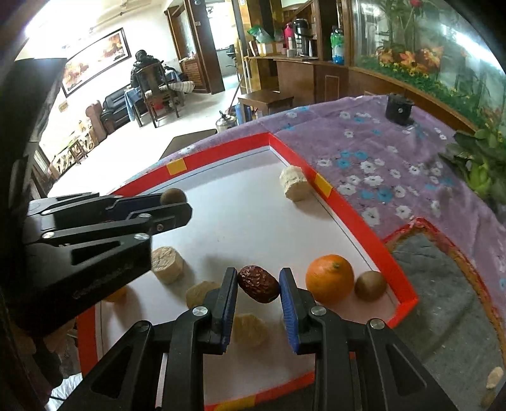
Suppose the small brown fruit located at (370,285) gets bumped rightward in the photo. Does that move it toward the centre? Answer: no
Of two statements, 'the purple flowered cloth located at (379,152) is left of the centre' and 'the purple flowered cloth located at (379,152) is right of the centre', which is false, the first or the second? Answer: the first
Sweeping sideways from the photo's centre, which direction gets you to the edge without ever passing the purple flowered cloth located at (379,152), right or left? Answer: left
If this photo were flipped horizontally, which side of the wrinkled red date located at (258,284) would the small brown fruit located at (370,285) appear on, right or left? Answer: left
